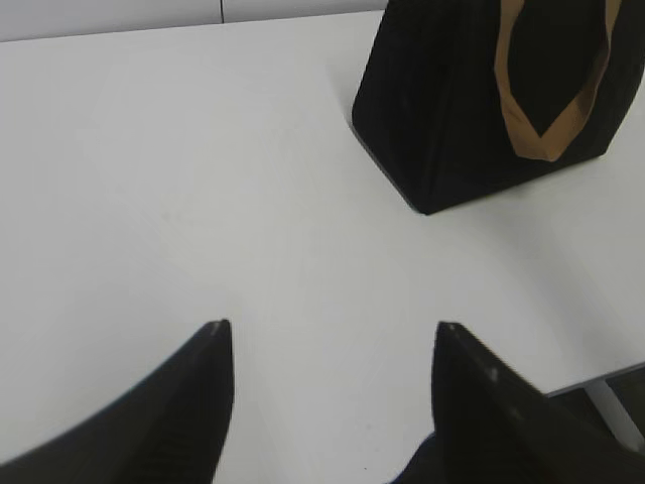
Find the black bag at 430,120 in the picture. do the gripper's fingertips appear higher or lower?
lower
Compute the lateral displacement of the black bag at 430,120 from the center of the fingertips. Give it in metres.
right: 0.087 m
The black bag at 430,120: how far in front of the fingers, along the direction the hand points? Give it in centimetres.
32.2 cm
